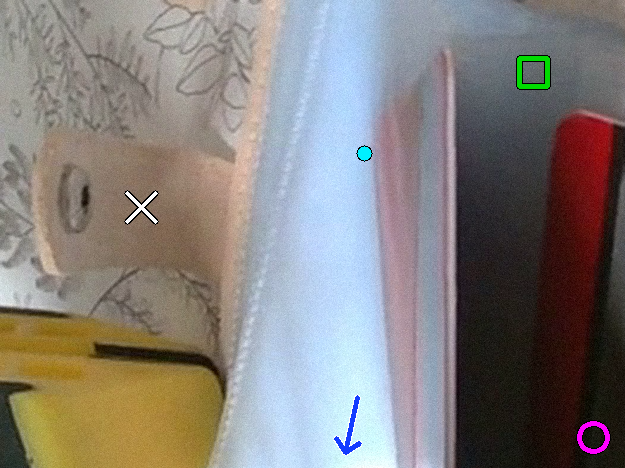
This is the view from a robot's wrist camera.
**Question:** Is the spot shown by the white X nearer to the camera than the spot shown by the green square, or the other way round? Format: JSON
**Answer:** {"estimate": "spot shown by the green square"}

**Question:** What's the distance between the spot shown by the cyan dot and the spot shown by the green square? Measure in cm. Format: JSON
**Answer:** {"estimate_cm": 3.1}

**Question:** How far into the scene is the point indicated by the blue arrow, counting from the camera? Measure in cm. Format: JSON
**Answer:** {"estimate_cm": 12.9}

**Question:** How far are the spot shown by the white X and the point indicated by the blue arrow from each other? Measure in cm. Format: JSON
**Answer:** {"estimate_cm": 5.3}

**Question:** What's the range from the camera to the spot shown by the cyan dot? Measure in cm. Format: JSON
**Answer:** {"estimate_cm": 12.3}

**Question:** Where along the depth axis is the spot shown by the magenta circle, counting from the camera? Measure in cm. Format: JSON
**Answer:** {"estimate_cm": 9.2}

